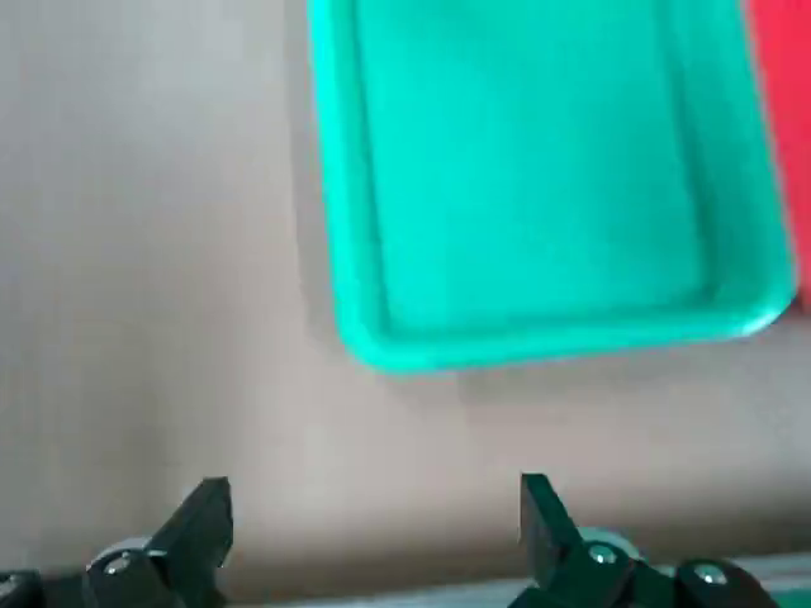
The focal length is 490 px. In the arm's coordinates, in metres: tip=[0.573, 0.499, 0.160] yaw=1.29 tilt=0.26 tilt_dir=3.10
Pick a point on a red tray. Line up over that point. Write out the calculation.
Red tray: at (781, 22)
Going straight down, the gripper lands at: (410, 426)
Offset right in the image ≈ 0.249 m
Offset up in the image ≈ 0.261 m
Image right, in the arm's axes = (cos(yaw), sin(yaw)) = (cos(1.29), sin(1.29)) = (0.277, 0.961)
Image up, in the arm's axes = (-sin(yaw), cos(yaw)) = (-0.961, 0.277)
Move = offset right × image right + offset up × image up = 0.249 × (0.277, 0.961) + 0.261 × (-0.961, 0.277) = (-0.182, 0.312) m
New position = tip + move = (0.573, 0.499) + (-0.182, 0.312) = (0.391, 0.811) m
Length of the move = √((-0.182)² + 0.312²) = 0.361 m
Already lined up (within 0.02 m)? 0.361 ≥ 0.02, so no
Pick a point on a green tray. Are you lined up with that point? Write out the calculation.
Green tray: at (550, 180)
Going straight down, the gripper lands at: (410, 426)
Offset right in the image ≈ 0.094 m
Offset up in the image ≈ 0.157 m
Image right, in the arm's axes = (cos(yaw), sin(yaw)) = (cos(1.29), sin(1.29)) = (0.277, 0.961)
Image up, in the arm's axes = (-sin(yaw), cos(yaw)) = (-0.961, 0.277)
Move = offset right × image right + offset up × image up = 0.094 × (0.277, 0.961) + 0.157 × (-0.961, 0.277) = (-0.125, 0.134) m
New position = tip + move = (0.573, 0.499) + (-0.125, 0.134) = (0.448, 0.633) m
Length of the move = √((-0.125)² + 0.134²) = 0.183 m
Lined up (within 0.02 m)? 0.183 ≥ 0.02, so no
